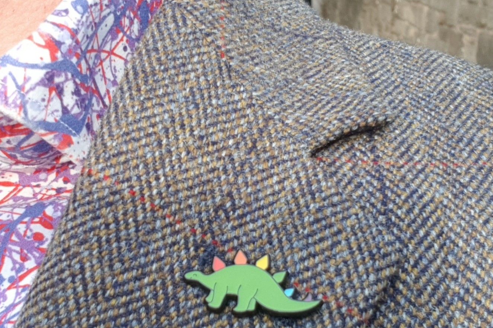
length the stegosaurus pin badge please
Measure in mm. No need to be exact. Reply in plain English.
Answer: Measured along its longest side, the stegosaurus pin badge is about 34mm.
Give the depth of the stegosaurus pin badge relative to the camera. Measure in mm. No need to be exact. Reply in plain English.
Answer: The distance between the camera and the stegosaurus pin badge comes out to 213mm.
